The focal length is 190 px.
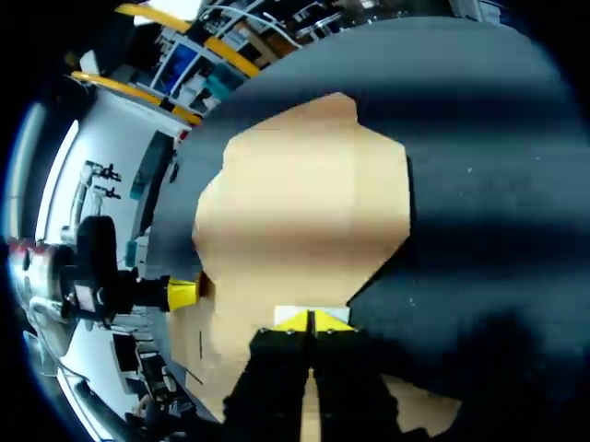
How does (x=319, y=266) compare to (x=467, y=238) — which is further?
(x=319, y=266)

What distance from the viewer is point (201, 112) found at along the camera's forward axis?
8.020ft

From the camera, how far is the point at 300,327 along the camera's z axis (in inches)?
3.41

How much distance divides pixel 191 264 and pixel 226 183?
0.430 feet

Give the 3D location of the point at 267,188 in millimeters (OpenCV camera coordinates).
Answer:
(-38, -45, 173)

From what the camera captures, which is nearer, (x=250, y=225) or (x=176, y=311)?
(x=250, y=225)

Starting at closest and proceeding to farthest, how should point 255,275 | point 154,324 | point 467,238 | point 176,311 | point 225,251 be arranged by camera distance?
point 467,238
point 255,275
point 225,251
point 176,311
point 154,324

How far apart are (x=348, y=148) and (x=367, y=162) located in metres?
0.021

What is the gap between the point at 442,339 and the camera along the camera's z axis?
0.249 feet

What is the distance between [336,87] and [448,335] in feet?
0.764

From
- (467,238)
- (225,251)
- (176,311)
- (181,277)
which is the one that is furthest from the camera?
(181,277)

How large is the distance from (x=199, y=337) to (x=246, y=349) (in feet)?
0.348

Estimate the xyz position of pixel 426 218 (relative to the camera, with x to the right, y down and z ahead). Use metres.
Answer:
(0.068, -0.010, 0.096)

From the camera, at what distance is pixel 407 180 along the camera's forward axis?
0.103 meters

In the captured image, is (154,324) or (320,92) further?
(154,324)

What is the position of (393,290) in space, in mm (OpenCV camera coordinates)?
(48, 31, 100)

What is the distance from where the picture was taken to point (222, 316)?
17.8 cm

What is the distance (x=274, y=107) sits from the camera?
212 millimetres

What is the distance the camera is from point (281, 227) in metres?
0.153

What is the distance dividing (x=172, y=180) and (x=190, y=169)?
14.8cm

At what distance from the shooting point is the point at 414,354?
0.083 meters

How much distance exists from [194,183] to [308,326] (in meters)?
0.335

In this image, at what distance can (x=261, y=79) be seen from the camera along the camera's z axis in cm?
27.9
